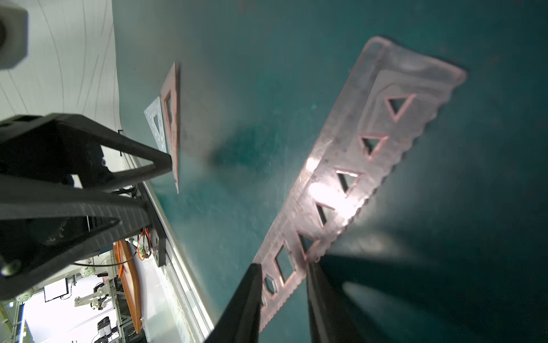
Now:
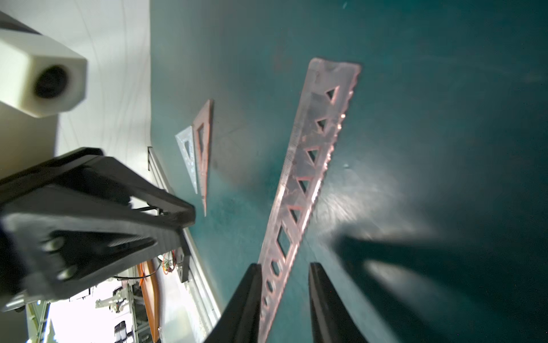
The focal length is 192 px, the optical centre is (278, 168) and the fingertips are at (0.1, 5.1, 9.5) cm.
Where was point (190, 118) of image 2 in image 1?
[157, 88]
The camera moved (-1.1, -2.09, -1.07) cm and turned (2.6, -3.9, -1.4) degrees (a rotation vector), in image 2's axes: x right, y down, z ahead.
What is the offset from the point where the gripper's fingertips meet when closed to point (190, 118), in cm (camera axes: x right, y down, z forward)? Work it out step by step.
Match in image 1: (157, 88)
Lens distortion: small, but non-square pixels can throw off triangulation
Depth by eye ≈ 27.5 cm
Right of the camera ≈ -12.6 cm
Down from the camera ≈ -6.6 cm
From the fingertips = (right, down, depth) − fingertips = (-12.6, -6.6, 27.5) − (0.1, 5.1, 9.5) = (-12.7, -11.7, 18.0) cm
Between the fingers? no
